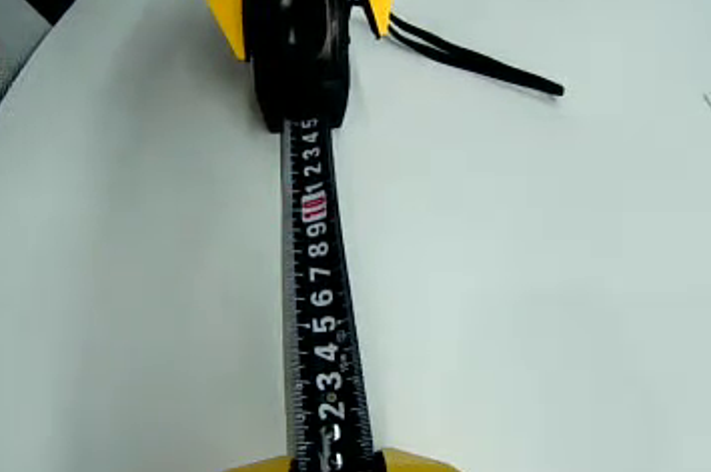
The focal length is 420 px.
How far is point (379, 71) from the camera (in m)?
0.227
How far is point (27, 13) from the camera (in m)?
0.275
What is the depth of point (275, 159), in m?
0.194
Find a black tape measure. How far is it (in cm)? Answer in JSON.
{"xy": [331, 445], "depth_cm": 11.5}
